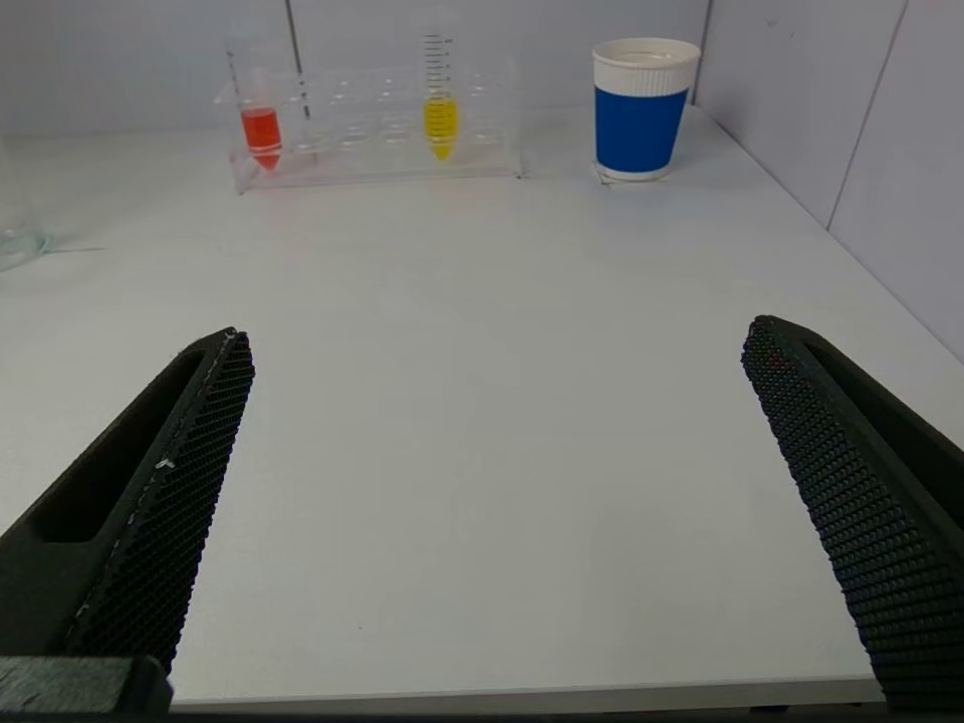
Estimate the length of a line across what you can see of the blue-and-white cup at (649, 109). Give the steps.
Real size ≈ 6.4 cm
Edge pixels: (595, 109), (683, 109)
Size in pixels = 683 - 595 = 88 px
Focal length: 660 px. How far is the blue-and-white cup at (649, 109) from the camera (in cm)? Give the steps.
Depth = focal length · real size / size in pixels = 660 · 6.4 / 88 = 48.0 cm
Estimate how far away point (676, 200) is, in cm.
49.4
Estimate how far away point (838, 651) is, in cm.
21.9
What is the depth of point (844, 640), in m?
0.221
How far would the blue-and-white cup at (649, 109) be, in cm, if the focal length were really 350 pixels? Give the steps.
Depth = focal length · real size / size in pixels = 350 · 6.4 / 88 = 25.5 cm
